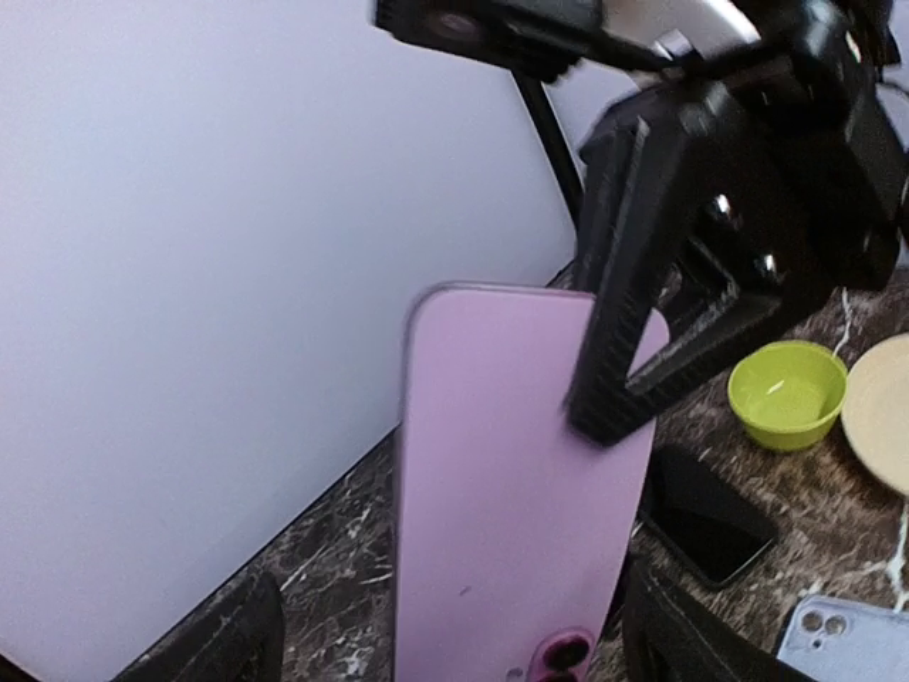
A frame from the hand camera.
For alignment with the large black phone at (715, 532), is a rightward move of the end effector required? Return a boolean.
true
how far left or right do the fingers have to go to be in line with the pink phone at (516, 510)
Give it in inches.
0.6 in right
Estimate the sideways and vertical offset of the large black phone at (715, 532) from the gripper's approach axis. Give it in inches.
8.2 in right; 7.0 in down
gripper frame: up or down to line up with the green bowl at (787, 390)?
down
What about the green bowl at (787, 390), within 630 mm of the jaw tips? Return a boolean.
true
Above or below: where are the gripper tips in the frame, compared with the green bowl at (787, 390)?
below
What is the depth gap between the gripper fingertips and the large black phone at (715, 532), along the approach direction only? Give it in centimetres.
about 17.2 cm
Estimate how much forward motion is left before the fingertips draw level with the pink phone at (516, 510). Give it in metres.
about 0.031 m
